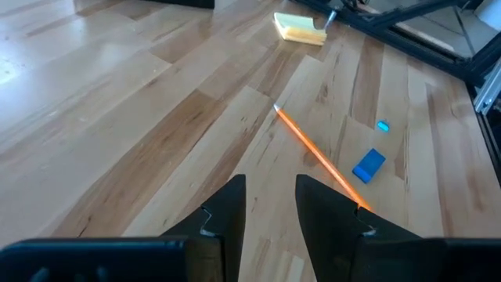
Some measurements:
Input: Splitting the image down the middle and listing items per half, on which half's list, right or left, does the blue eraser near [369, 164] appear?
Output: Right
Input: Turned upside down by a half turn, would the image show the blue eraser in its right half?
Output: No
